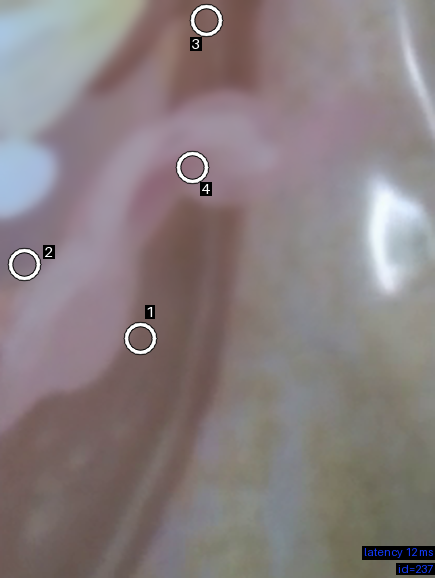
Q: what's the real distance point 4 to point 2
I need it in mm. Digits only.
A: 10
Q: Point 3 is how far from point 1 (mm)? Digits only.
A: 19
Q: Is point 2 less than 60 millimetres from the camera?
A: yes
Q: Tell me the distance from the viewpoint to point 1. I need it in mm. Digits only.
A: 38
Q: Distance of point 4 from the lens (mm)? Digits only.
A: 41
